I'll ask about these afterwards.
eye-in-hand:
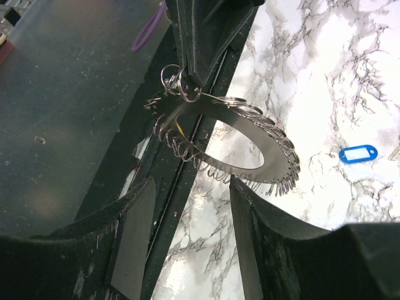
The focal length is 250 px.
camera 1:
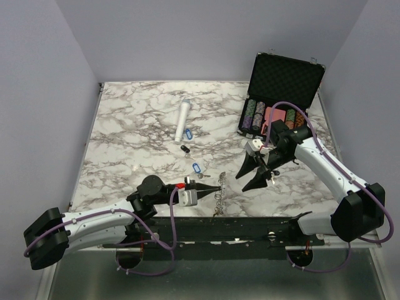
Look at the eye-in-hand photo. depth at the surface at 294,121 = 0.364 m
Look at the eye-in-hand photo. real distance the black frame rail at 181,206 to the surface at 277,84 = 0.243 m
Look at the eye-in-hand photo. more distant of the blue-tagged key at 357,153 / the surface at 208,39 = the blue-tagged key at 357,153
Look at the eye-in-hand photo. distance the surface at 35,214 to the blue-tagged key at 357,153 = 0.478 m
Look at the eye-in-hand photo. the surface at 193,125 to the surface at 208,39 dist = 0.237 m
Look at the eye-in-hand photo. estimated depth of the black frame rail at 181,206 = 0.345 m
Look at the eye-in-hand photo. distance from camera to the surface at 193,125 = 0.393 m
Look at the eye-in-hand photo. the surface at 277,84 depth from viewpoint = 0.394 m
